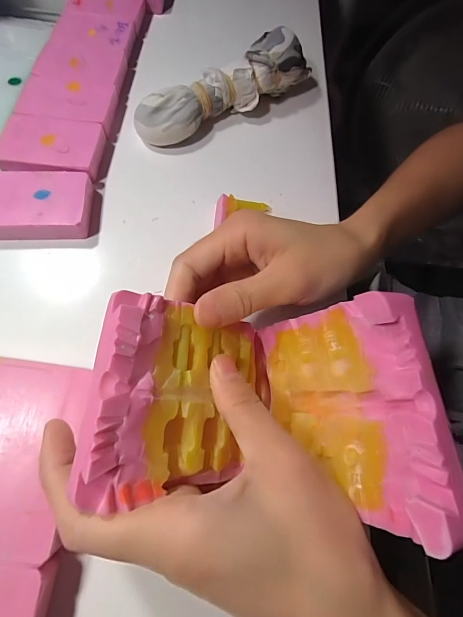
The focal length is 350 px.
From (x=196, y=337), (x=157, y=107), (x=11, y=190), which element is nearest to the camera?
(x=196, y=337)

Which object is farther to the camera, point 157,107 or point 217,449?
point 157,107

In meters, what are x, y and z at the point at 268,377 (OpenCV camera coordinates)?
(0.020, 0.035, 0.206)

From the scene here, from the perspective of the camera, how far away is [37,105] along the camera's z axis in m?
0.24

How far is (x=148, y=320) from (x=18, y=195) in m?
0.15

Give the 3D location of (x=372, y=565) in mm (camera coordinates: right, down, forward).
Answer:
(48, 85, 140)

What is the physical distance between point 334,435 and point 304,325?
4.8 centimetres

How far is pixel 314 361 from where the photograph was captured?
17.5cm

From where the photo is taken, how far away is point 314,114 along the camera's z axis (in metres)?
0.29

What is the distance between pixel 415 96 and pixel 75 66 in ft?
2.89

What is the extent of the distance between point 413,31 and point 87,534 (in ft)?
3.12

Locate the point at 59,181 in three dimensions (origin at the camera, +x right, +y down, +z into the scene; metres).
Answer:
(-0.120, -0.090, 0.225)

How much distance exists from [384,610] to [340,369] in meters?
0.08

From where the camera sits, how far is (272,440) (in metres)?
0.15

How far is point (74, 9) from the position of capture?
0.28 metres

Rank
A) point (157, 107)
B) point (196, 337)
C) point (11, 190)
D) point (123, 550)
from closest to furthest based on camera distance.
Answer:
1. point (123, 550)
2. point (196, 337)
3. point (11, 190)
4. point (157, 107)

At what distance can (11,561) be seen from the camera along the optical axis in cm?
16.5

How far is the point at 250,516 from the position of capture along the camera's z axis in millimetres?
135

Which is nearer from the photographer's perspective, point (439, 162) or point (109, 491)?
point (109, 491)

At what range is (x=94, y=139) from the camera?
0.790 feet

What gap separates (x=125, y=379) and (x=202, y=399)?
0.128 feet

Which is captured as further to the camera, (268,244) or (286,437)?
(268,244)

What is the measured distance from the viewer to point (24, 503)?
17.0 centimetres
